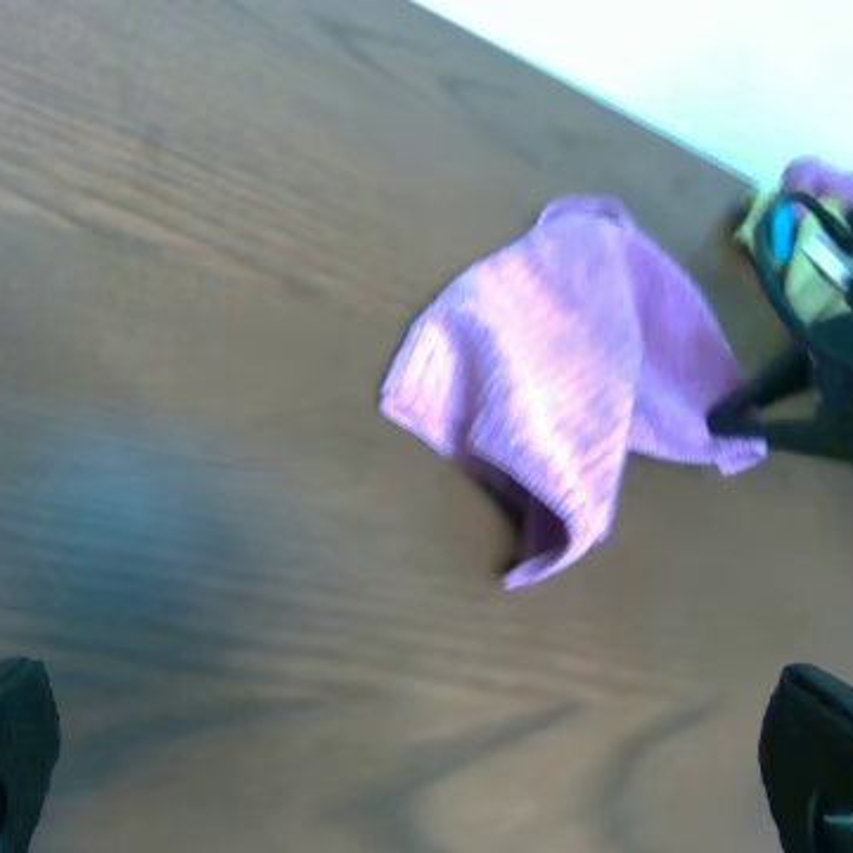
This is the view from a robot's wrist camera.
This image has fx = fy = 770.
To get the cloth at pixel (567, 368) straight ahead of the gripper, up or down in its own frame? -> down
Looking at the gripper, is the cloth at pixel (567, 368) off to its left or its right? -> right
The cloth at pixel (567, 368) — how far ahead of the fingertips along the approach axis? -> 261 mm
